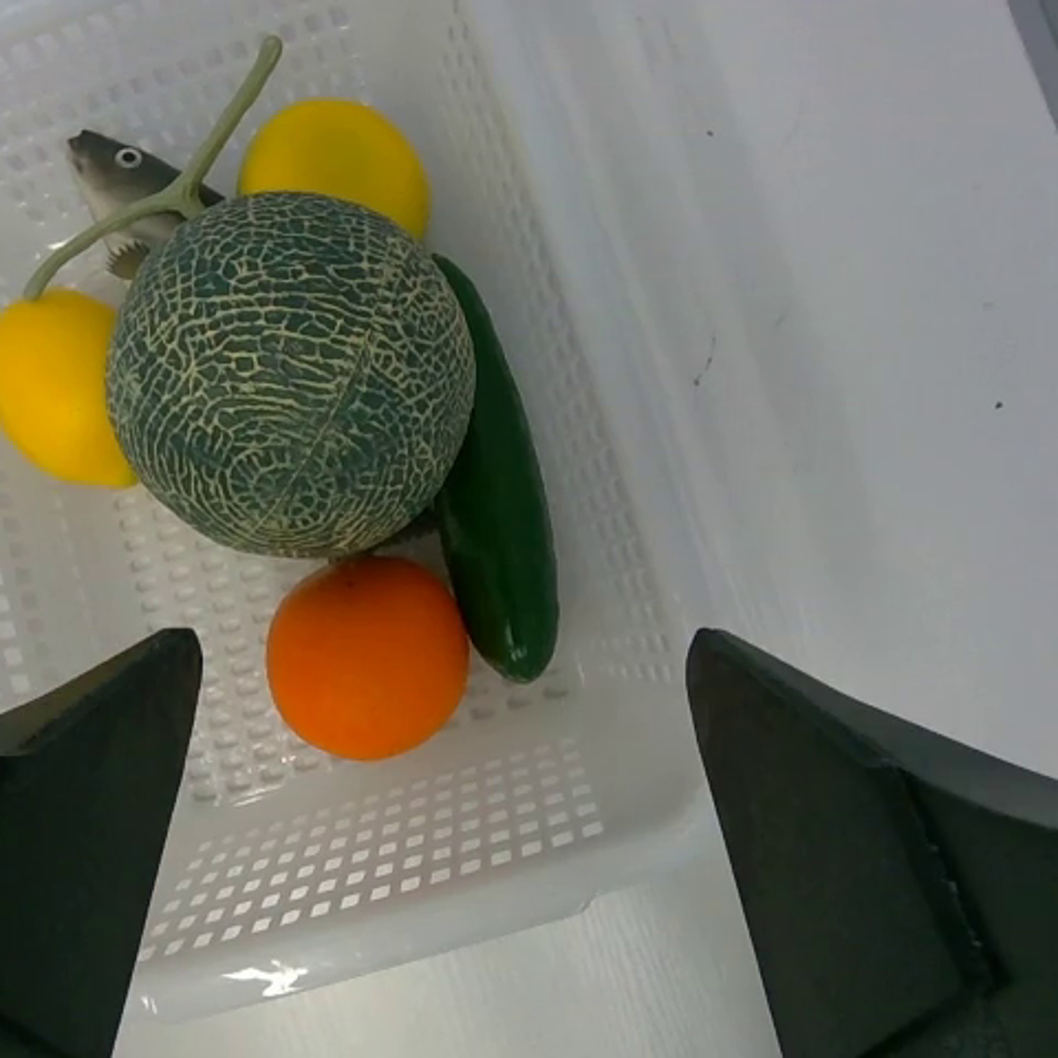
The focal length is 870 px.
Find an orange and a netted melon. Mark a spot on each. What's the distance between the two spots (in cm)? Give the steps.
Orange: pixel (369, 651), depth ≈ 29.6 cm
Netted melon: pixel (292, 362), depth ≈ 24.0 cm
Gap across the image ≈ 8.9 cm
Depth gap = 29.6 − 24.0 = 5.6 cm
Total distance = √(gap across the image² + depth gap²) = √(8.9² + 5.6²) = 10.5 cm
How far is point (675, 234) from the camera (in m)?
0.374
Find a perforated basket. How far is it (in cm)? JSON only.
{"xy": [316, 869], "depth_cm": 30.5}
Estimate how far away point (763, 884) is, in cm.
11.6
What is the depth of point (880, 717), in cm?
10.3
